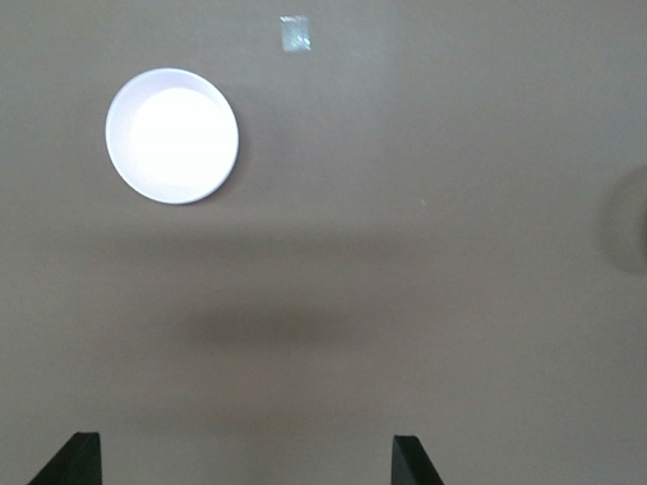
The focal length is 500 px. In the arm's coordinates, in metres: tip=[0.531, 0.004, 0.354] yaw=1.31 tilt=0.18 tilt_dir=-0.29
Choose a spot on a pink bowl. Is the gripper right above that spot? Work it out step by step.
Pink bowl: at (172, 137)
Where the gripper would land: (270, 224)
Gap right in the picture ≈ -0.093 m
Gap up in the picture ≈ 0.090 m
Picture right, in the arm's axes = (cos(yaw), sin(yaw)) = (cos(1.31), sin(1.31)) = (0.258, 0.966)
Picture up, in the arm's axes = (-sin(yaw), cos(yaw)) = (-0.966, 0.258)
Move = gap right × picture right + gap up × picture up = -0.093 × (0.258, 0.966) + 0.090 × (-0.966, 0.258) = (-0.111, -0.067) m
New position = tip + move = (0.531, 0.004) + (-0.111, -0.067) = (0.420, -0.063) m
Distance to move = √((-0.111)² + (-0.067)²) = 0.130 m
Lined up (within 0.02 m)? 0.130 ≥ 0.02, so no
